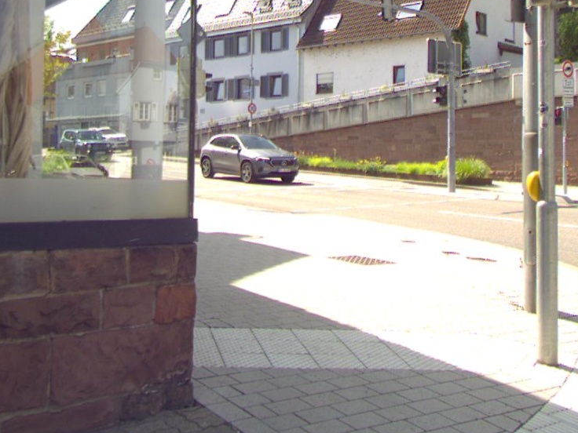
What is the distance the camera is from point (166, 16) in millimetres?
57204

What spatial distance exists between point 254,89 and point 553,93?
16.8m

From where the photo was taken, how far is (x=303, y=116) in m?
41.0

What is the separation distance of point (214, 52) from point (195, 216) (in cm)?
3908

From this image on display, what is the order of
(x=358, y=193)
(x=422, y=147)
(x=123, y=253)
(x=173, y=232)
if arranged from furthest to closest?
(x=422, y=147)
(x=358, y=193)
(x=173, y=232)
(x=123, y=253)

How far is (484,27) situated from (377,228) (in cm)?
3401

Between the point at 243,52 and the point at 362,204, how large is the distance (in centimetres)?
3286

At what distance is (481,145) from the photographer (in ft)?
112

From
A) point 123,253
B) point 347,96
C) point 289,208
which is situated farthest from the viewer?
point 347,96

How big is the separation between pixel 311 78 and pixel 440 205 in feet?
92.5

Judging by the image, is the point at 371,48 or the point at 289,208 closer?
the point at 289,208

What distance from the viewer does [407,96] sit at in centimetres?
3639

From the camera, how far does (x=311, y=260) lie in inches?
364

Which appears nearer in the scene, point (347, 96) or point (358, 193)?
point (358, 193)

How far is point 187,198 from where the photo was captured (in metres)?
19.2

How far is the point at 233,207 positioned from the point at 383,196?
5.66m

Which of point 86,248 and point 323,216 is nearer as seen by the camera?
point 86,248

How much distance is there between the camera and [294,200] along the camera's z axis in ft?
65.1

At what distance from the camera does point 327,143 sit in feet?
132

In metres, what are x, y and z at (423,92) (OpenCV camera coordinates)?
(6.04, -5.47, 35.85)

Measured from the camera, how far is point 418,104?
118 ft

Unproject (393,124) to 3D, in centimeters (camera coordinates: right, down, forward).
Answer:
(482, -421, 3730)

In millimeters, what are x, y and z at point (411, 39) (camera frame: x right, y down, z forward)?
(6478, -9092, 41772)
